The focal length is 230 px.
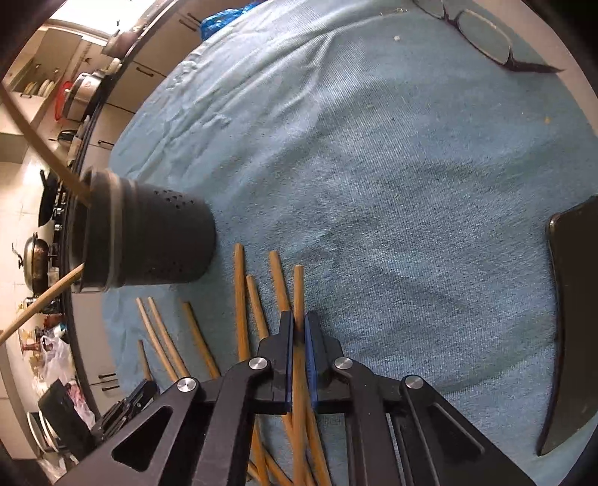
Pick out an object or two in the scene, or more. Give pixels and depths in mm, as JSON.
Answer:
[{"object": "cup", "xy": [149, 239], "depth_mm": 117}, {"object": "chopstick", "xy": [298, 288], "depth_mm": 126}]

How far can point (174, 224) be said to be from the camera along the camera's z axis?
13.3cm

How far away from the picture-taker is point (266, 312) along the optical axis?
142 millimetres

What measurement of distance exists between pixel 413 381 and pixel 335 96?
6.43 inches

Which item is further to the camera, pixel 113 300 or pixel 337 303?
pixel 113 300

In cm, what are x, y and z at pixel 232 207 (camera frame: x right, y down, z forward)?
(-4.6, -3.7, 16.0)

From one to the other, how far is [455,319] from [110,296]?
0.447 m

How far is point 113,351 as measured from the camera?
0.295 m

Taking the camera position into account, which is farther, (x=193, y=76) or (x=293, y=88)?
(x=193, y=76)

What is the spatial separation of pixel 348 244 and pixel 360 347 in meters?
0.056

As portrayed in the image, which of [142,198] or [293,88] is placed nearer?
[142,198]

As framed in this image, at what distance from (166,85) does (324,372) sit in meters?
0.446

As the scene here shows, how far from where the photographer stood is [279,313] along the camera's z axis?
0.450 feet

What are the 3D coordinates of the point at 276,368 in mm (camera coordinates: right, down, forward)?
(-7, 42, 80)

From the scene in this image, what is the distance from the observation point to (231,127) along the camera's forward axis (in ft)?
0.549

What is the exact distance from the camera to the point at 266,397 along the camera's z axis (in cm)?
6.7

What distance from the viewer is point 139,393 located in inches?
7.50

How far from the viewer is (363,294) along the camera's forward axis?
0.379 feet
